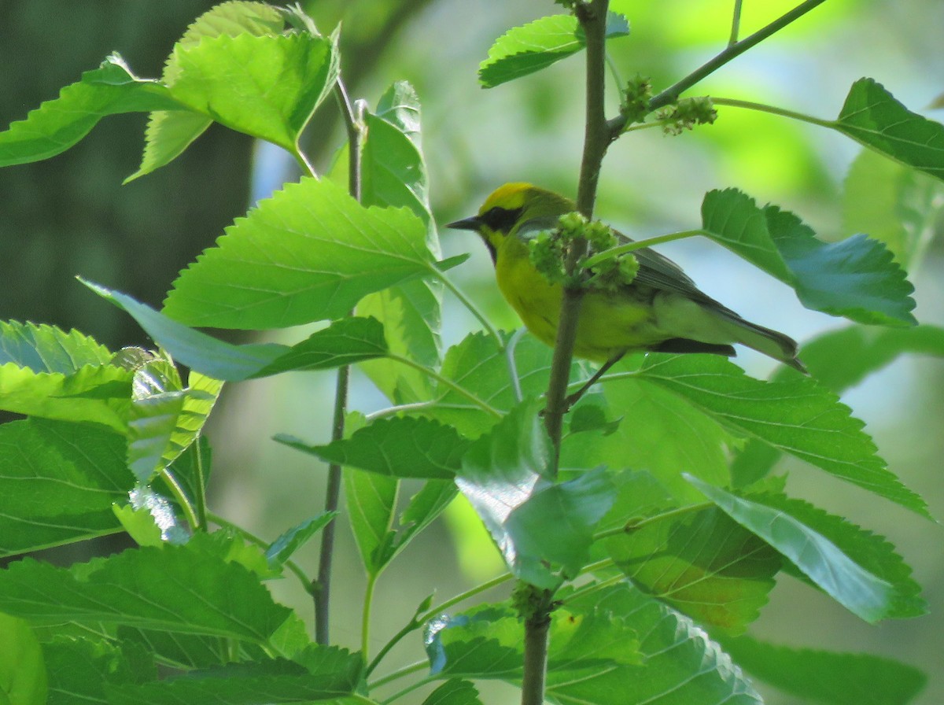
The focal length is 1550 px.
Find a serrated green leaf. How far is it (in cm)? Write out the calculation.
Location: (414, 297)
Endpoints: (393, 84), (411, 401)
Size in pixels = sqrt((411 - 393)^2 + (401 - 84)^2) = 318 px
Real size: about 9.0 cm
Depth = focal length * real size / size in pixels = 1550 * 9.0 / 318 = 43.9 cm
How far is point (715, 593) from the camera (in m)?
0.370
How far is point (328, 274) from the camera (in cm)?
37.1
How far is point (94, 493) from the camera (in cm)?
37.9
